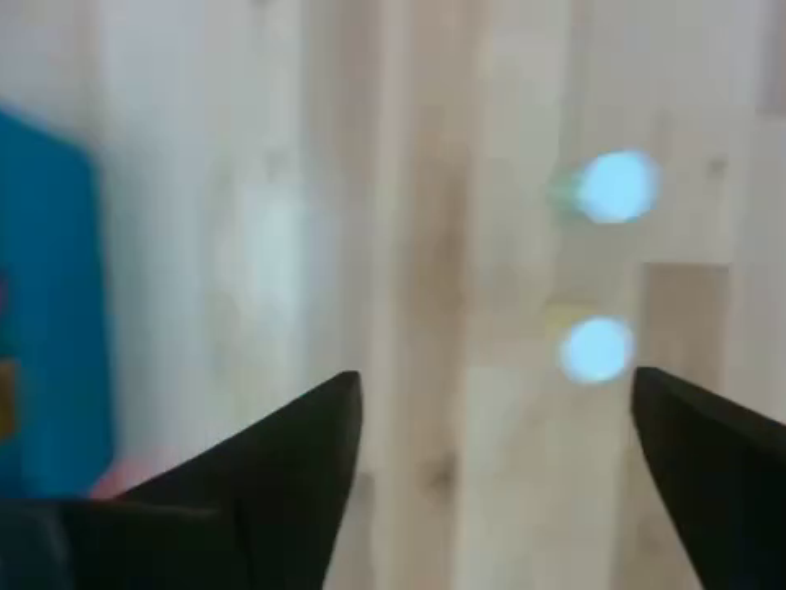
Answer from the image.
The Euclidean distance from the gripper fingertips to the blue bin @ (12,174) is 20.8 centimeters.
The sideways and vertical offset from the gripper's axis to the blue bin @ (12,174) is 17.5 centimeters left and 3.3 centimeters up.
